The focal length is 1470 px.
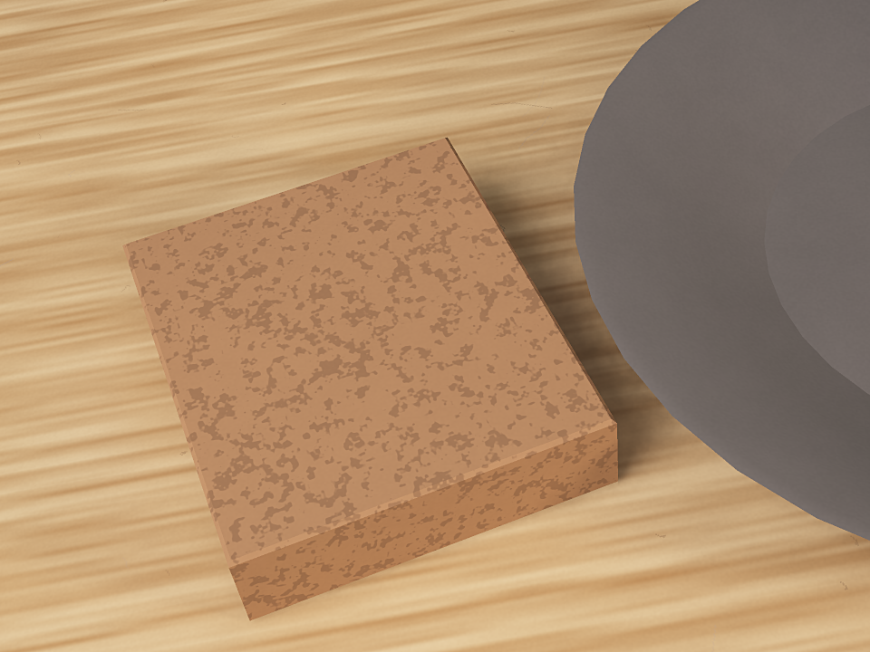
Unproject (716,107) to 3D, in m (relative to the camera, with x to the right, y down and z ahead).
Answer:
(0.065, -0.050, 0.339)

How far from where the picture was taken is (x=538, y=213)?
1.116 feet

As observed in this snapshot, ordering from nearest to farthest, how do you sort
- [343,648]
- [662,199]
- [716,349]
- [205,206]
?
[343,648] < [716,349] < [662,199] < [205,206]

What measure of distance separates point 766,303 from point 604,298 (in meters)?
0.038

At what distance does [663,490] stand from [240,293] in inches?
3.74

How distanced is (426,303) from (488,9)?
0.125 meters

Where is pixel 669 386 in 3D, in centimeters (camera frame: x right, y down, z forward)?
(4.4, 1.1, 27.8)

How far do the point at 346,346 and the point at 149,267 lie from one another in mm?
51

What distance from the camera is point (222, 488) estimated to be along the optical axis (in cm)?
27.3

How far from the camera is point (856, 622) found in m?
0.264

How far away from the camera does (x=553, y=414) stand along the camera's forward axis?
0.906ft

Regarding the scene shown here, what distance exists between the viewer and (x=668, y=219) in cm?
31.6

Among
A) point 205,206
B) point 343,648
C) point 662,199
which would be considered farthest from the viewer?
point 205,206

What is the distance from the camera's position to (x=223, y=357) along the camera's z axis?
0.294 m

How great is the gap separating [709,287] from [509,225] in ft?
0.176

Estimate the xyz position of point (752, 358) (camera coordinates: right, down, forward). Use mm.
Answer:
(63, 6, 292)

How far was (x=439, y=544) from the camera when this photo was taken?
0.923 feet

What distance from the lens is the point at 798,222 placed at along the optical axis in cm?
32.4

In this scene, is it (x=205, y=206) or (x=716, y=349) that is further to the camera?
(x=205, y=206)

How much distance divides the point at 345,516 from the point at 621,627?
0.054 metres

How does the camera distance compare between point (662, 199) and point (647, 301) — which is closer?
point (647, 301)

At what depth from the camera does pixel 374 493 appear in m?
0.268

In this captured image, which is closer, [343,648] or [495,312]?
[343,648]
